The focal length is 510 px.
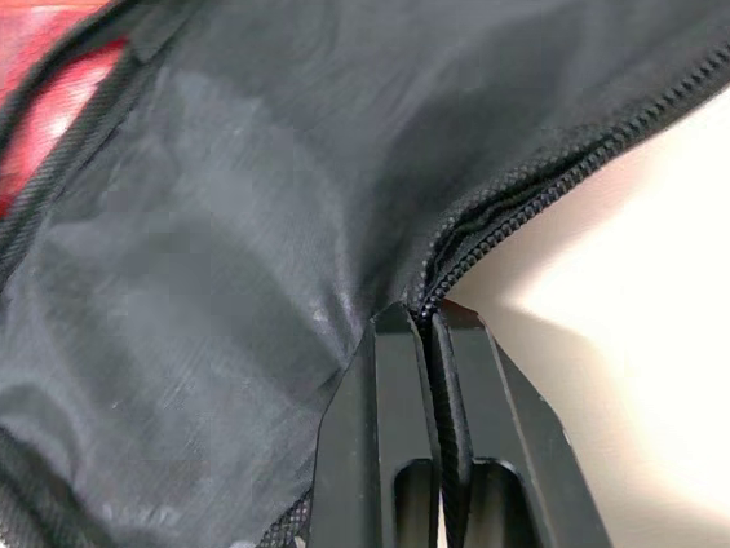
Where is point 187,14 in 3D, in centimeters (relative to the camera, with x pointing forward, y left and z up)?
(14.9, 5.2, 7.7)

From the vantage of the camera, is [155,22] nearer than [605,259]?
No

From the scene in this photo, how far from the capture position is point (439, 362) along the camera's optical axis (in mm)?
74

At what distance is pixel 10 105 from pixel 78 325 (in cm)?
7.6

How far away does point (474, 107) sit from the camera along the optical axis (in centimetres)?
10.1

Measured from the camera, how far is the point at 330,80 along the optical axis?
118 mm

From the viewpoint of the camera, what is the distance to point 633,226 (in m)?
0.098

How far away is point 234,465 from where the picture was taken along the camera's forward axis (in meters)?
0.098

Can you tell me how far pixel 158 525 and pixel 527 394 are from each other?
0.078 meters

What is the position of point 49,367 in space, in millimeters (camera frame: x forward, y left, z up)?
(122, 76, -23)

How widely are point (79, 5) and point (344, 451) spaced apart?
171 mm

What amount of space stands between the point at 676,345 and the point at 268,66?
0.113m

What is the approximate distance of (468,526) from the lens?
65 mm

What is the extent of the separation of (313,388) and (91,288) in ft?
0.222

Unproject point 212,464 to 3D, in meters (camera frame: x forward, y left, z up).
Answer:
(0.100, 0.030, -0.038)

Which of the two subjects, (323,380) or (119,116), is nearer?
(323,380)

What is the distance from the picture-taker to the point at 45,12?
160mm

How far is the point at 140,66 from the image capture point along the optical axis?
0.148 metres

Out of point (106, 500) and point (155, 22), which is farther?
point (155, 22)

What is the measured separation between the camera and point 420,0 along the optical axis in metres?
0.116

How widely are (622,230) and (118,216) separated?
0.402 ft
